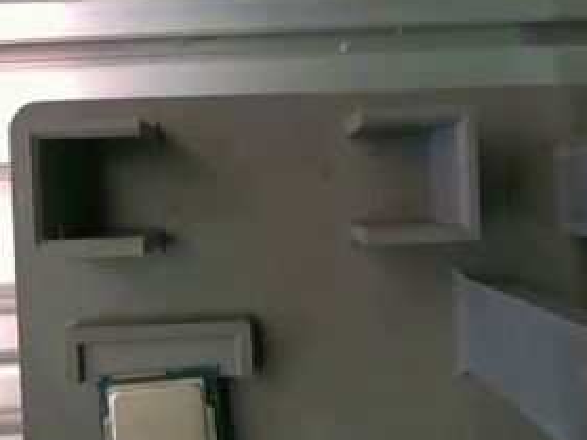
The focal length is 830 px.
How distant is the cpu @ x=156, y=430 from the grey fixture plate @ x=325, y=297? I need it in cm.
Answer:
6.7
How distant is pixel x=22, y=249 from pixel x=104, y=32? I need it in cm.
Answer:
7.5
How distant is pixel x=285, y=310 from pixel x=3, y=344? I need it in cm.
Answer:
9.4
